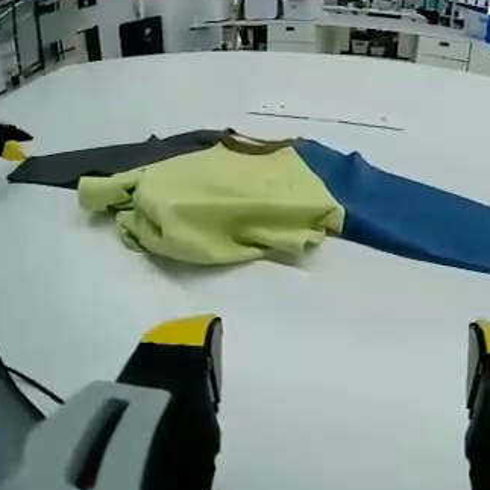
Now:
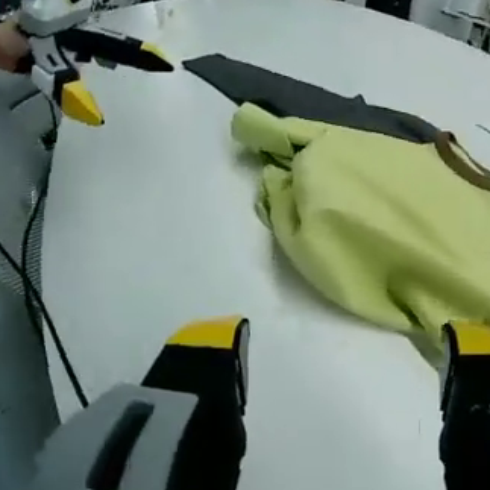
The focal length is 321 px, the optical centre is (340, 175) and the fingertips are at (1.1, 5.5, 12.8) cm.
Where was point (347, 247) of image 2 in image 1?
[197, 227]
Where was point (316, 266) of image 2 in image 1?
[184, 248]
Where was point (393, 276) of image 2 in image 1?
[233, 227]
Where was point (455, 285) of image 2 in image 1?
[273, 211]
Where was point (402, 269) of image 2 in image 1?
[236, 220]
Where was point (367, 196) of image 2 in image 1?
[193, 194]
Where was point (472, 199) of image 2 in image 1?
[262, 163]
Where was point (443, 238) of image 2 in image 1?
[254, 194]
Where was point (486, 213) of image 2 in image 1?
[275, 166]
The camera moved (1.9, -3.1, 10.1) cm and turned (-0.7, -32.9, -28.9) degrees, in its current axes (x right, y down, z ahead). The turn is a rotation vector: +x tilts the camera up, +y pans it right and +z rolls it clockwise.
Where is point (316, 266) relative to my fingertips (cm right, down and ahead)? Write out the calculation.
Same point in image 1: (184, 248)
Lens distortion: too large to triangulate
Depth: about 18.3 cm
Right of the camera = (x - centre x) * depth / focal length = (316 - 340) * 18.3 / 321 = -1.4 cm
Down from the camera = (y - centre y) * depth / focal length = (266 - 175) * 18.3 / 321 = 5.2 cm
From the fingertips = (right, down, depth) - fingertips = (-1.4, 5.2, 18.3) - (1.1, 5.5, 12.8) = (-2.5, -0.3, 5.5) cm
Between the fingers? no
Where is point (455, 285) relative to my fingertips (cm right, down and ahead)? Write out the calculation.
Same point in image 1: (273, 211)
Lens distortion: too large to triangulate
Depth: about 18.2 cm
Right of the camera: about 7.2 cm
Down from the camera: about 6.9 cm
From the fingertips = (right, down, depth) - fingertips = (7.2, 6.9, 18.2) - (1.1, 5.5, 12.8) = (6.1, 1.4, 5.4) cm
Between the fingers? no
